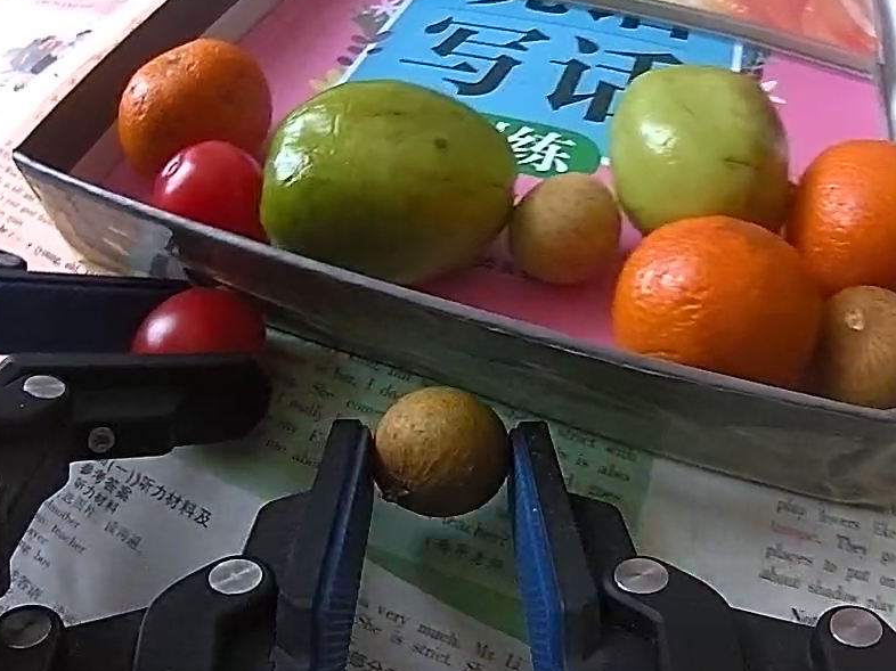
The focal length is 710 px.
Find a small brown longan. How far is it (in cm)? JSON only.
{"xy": [440, 451], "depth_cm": 10.9}
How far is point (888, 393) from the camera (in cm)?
10.1
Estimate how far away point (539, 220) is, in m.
0.14
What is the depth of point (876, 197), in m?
0.12
